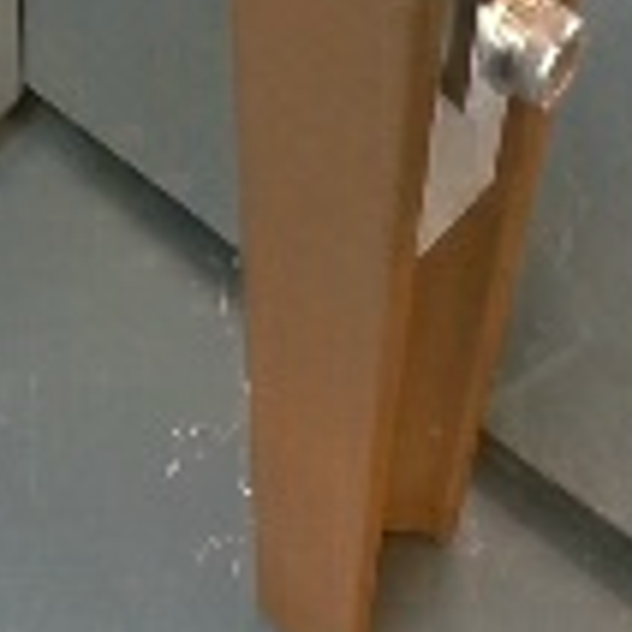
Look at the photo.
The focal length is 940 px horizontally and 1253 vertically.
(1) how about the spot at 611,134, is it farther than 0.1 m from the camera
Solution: Yep.
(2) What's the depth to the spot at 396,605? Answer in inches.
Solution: The depth is 8.9 in.
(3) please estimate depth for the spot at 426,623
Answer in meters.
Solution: Its depth is about 0.223 m.
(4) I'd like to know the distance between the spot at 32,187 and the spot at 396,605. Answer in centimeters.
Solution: Looks like 15.2 cm.
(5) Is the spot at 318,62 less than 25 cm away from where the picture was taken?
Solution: Yep.
